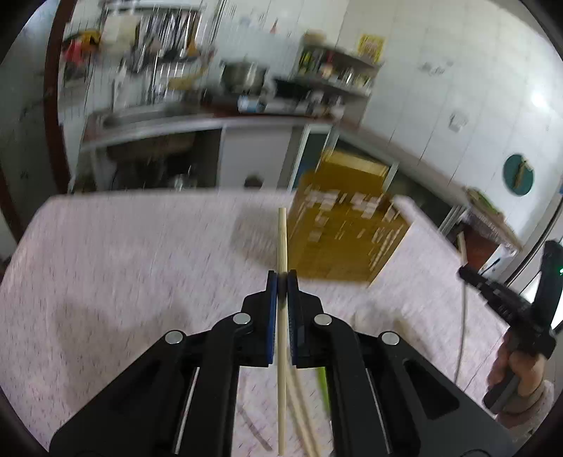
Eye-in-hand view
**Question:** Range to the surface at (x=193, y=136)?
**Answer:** I'd say 88 cm.

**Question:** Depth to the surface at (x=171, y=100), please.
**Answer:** Roughly 104 cm from the viewpoint.

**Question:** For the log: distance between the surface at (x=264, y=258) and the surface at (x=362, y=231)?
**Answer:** I get 15 cm.

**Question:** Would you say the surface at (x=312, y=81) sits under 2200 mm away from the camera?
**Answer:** yep

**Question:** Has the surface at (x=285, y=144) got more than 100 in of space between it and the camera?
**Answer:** nope

